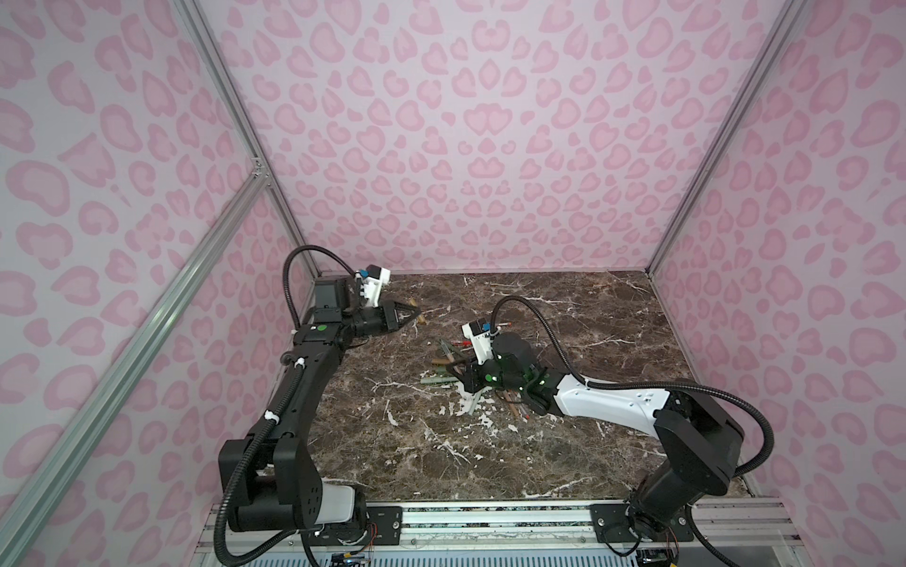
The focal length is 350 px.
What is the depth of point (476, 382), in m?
0.732
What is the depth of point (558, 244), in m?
1.190
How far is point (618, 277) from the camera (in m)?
1.214
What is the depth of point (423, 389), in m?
0.954
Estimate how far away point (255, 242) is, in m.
0.946
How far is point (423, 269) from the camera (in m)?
1.266
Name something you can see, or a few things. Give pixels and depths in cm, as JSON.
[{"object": "green pen", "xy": [433, 379], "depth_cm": 96.3}, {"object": "green pen", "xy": [469, 357], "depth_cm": 75.4}]
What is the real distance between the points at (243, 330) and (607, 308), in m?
1.044
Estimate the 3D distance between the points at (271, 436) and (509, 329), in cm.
75.0
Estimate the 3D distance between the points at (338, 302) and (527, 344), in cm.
35.6
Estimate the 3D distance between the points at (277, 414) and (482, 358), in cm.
40.0
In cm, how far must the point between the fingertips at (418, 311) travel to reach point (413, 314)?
2.4
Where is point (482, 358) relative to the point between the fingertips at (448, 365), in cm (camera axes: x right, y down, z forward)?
7.5, -2.8, -7.4
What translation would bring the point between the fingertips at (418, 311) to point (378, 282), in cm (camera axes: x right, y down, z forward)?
-7.9, -6.2, -4.9
